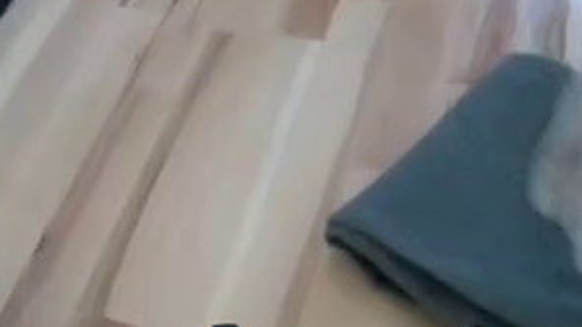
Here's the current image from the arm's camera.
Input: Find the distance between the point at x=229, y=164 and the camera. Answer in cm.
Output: 42.3
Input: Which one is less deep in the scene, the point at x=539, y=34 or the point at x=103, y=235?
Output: point at x=103, y=235
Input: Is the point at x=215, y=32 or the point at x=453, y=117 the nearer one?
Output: point at x=453, y=117
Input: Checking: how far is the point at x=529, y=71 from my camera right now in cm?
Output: 42.8
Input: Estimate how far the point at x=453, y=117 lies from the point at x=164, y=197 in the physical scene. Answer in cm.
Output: 18.8
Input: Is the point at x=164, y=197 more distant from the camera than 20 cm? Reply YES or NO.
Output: YES
